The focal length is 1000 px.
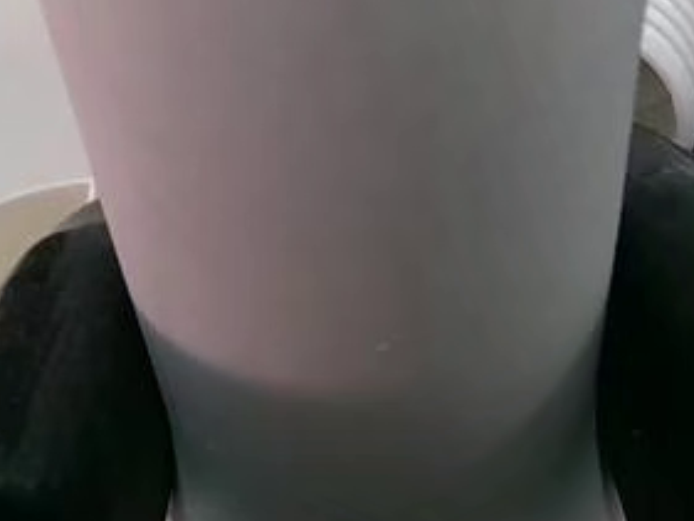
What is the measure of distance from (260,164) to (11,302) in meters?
0.025

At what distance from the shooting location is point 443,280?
59 millimetres

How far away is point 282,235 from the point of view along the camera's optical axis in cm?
5.7

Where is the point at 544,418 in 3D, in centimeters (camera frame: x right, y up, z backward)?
(1.3, -1.0, -7.1)

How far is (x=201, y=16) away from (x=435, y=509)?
0.040 meters

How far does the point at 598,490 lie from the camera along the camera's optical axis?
0.265ft

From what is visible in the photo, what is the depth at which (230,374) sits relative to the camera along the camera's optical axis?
0.065 metres

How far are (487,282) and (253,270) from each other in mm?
14

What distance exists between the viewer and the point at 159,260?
62 mm

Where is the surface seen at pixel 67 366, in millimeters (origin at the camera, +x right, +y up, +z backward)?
(-18, -7, -63)

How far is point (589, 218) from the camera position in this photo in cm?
6.2

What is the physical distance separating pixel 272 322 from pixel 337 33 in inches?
0.74

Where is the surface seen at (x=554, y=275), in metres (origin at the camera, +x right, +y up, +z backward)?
(0.013, -0.001, -0.063)

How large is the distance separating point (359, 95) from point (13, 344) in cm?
2.9

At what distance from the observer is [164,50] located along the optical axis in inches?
2.05

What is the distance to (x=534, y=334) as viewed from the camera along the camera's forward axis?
6.5cm

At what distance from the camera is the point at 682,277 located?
2.57 inches
